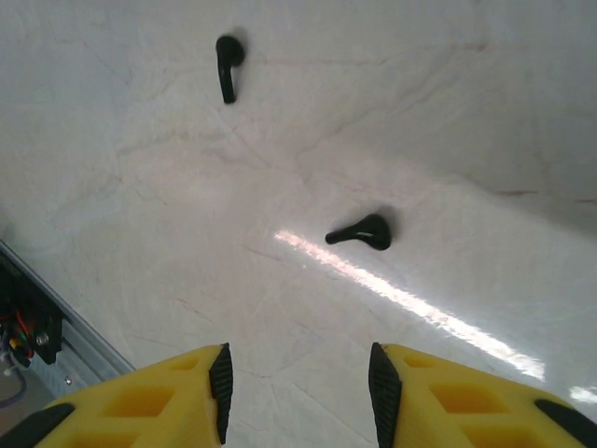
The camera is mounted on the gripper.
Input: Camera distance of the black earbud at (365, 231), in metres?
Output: 0.160 m.
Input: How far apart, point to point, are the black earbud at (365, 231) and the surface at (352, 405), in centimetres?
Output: 9.7 cm.
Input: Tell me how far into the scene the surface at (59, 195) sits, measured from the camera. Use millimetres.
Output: 319 mm.
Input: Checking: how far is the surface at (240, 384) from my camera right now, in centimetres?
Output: 23.5 cm.
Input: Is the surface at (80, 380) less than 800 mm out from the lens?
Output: Yes.
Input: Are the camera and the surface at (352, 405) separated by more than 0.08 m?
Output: Yes.
